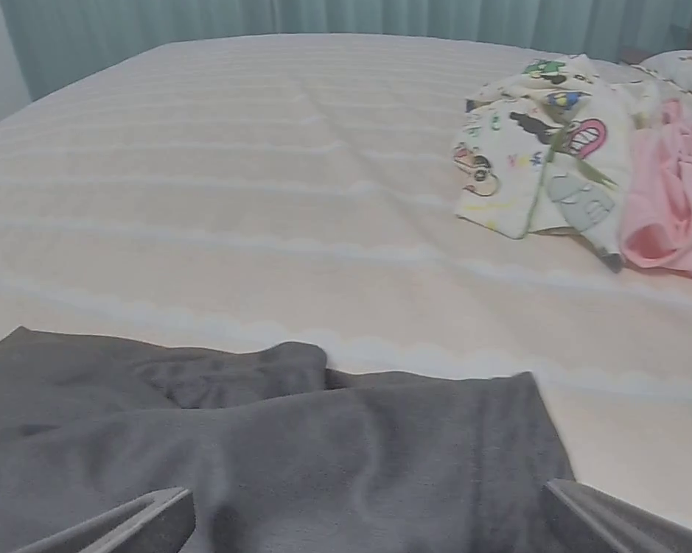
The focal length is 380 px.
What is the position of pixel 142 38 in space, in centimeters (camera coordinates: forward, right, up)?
(149.4, -93.5, 110.5)

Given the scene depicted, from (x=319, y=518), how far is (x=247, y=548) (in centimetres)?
2.3

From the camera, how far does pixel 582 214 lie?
239 millimetres

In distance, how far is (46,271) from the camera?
24.7 cm

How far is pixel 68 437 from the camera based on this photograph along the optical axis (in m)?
0.110

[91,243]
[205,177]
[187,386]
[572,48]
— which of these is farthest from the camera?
[572,48]

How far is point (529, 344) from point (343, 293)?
0.347 ft

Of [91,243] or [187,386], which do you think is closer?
[187,386]

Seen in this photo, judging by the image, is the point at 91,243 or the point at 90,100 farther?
the point at 90,100

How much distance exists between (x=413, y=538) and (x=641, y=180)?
0.879ft

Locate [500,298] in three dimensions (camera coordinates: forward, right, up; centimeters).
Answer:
(21.2, 9.0, -1.2)

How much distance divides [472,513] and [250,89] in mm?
613

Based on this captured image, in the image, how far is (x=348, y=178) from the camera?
0.319 m

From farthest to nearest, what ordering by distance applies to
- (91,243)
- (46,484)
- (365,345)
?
(91,243) → (365,345) → (46,484)

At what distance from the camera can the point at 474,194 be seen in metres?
0.282

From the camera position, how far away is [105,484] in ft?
0.337

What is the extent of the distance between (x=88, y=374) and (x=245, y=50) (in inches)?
38.61

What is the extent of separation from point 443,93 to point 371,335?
0.459m

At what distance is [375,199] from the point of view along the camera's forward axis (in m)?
0.291

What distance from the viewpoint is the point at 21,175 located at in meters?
0.395

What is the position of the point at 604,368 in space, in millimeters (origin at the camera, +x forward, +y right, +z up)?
(172, 135, -46)

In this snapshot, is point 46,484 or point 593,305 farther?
point 593,305

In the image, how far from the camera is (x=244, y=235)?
0.266 metres
